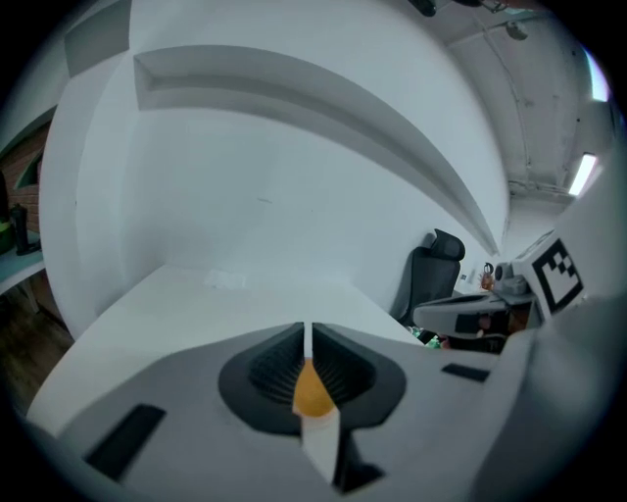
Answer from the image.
What's the camera depth reading for the spot at (328, 116)? I need it in millimeters. Answer in a sentence.
Relative to the camera, the spot at (328, 116) sits at a depth of 443 millimetres.
Which is more close to camera, the white wall at (294, 196) or the spot at (342, 212)? Answer in a sentence.
The white wall at (294, 196) and the spot at (342, 212) differ in depth, and the closer of them is the white wall at (294, 196).
Is the spot at (247, 297) more in the foreground than the spot at (198, 337)?
no
the depth at the spot at (345, 173)? I need it in millimeters. Answer in a sentence.
Measured from the camera, the spot at (345, 173) is 531 millimetres away.
Depth to the spot at (265, 291), please. I need it in millimeters. Answer in a sentence.
The camera's distance to the spot at (265, 291) comes out to 450 millimetres.
How far off is the spot at (336, 255) from whoever took this picture? I need it in millimeters. Answer in a sentence.
The depth of the spot at (336, 255) is 621 millimetres.
